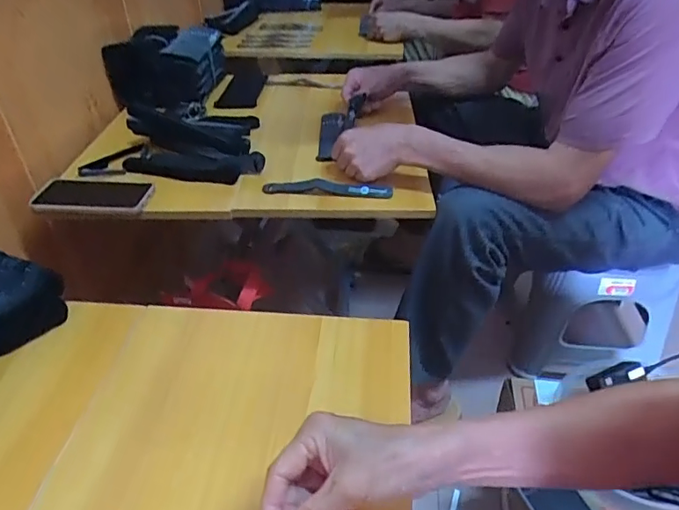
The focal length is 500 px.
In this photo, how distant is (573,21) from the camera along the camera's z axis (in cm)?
74.2

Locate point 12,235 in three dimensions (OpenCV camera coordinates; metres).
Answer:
(-0.493, -0.030, 0.757)

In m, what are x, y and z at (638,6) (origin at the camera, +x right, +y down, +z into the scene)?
(0.368, -0.305, 0.617)

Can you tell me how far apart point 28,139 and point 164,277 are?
479mm

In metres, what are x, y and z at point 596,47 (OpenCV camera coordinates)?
(0.345, -0.278, 0.674)

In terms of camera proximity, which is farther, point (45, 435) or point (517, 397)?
point (517, 397)

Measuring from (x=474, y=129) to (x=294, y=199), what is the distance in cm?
61.1

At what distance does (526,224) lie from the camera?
2.399 feet

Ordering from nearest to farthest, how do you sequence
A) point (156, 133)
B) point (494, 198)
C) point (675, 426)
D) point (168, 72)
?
point (675, 426) < point (494, 198) < point (156, 133) < point (168, 72)

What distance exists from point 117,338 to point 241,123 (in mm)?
487

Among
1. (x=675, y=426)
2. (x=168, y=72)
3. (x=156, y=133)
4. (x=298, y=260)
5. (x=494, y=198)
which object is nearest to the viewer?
(x=675, y=426)

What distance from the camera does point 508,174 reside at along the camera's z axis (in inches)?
26.88

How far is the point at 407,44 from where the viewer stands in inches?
55.39

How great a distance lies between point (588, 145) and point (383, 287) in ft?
2.27

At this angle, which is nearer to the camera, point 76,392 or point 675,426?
point 675,426

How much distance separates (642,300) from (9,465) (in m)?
1.02

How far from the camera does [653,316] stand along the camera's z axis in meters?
0.98

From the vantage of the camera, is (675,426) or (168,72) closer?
(675,426)

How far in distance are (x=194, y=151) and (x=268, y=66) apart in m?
0.76

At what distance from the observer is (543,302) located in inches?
48.01

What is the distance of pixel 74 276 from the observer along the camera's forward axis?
110.8 cm

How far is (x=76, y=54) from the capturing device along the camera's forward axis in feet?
3.00

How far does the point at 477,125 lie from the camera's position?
1164 mm
